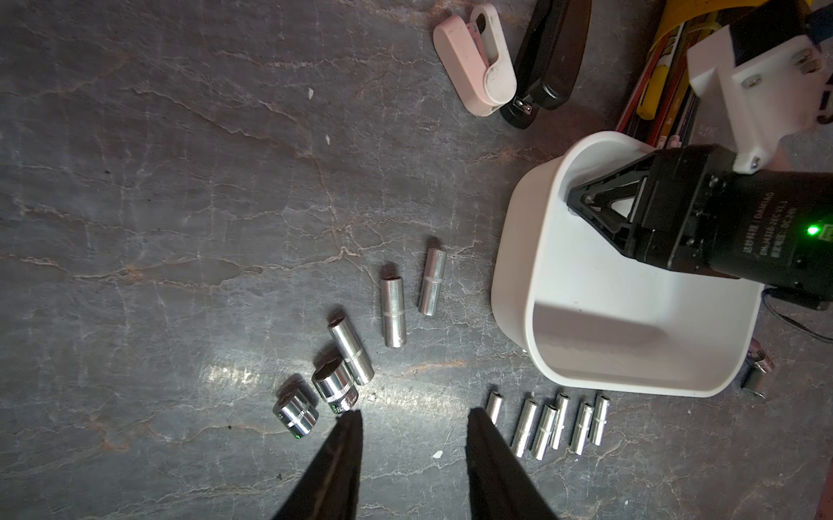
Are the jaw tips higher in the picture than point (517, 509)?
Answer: Yes
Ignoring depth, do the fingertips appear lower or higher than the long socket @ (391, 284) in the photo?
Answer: Lower
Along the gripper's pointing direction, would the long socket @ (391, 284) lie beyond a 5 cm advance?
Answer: Yes
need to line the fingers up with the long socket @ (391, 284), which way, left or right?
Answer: Left
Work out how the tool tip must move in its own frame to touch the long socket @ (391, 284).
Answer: 1.6 cm left, 2.4 cm down, 11.9 cm forward
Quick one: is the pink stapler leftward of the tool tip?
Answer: No
